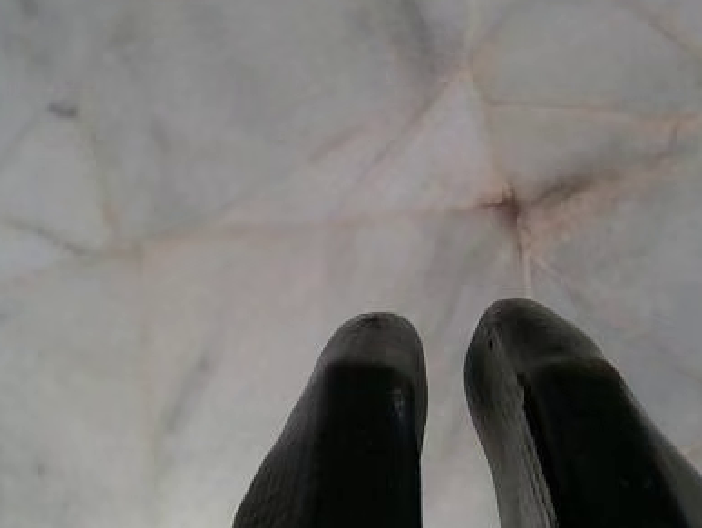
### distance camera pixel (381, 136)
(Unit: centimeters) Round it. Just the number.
73

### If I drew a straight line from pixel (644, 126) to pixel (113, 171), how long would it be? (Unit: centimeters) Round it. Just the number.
54

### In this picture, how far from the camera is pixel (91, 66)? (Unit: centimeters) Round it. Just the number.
83

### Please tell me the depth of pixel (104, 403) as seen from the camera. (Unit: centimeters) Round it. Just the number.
75

